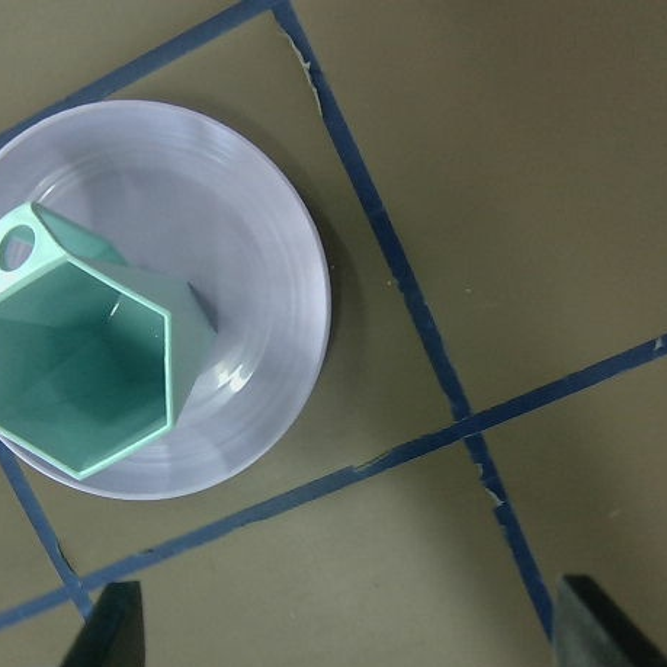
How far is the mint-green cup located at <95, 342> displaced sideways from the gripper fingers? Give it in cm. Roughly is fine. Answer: left 12
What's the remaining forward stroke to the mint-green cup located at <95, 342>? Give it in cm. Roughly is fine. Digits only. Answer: 19
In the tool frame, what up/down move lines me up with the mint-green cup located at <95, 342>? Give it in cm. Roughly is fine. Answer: up 4
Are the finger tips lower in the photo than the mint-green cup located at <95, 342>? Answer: yes
